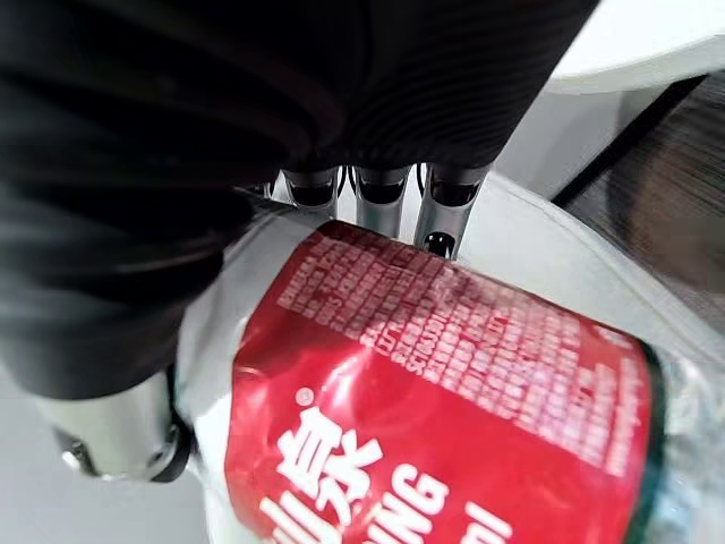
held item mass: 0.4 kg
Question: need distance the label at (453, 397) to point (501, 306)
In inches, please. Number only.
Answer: 0.9

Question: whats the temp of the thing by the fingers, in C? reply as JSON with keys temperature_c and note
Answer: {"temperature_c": null, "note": "can't tell temperature from a photo"}

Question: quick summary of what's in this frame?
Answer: A black robotic hand with silver-grey fingertips is at a clear bottle with a red label and white printing, over a white surface.

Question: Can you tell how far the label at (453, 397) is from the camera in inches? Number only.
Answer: 2.4

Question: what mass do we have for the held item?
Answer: The held item's mass is given as 0.4 kg.

